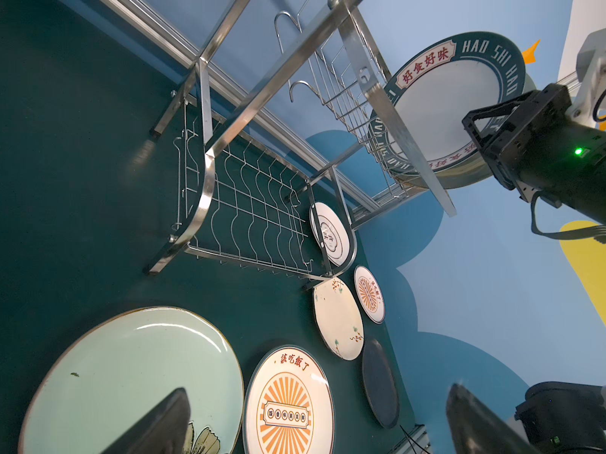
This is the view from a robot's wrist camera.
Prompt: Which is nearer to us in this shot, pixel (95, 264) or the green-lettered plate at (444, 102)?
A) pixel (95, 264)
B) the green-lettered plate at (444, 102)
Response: A

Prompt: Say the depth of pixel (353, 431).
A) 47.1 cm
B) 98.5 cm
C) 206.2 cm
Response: A

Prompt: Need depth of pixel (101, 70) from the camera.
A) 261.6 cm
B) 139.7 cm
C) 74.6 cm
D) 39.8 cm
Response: D

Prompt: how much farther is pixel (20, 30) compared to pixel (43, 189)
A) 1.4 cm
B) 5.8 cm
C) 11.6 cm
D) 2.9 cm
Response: B

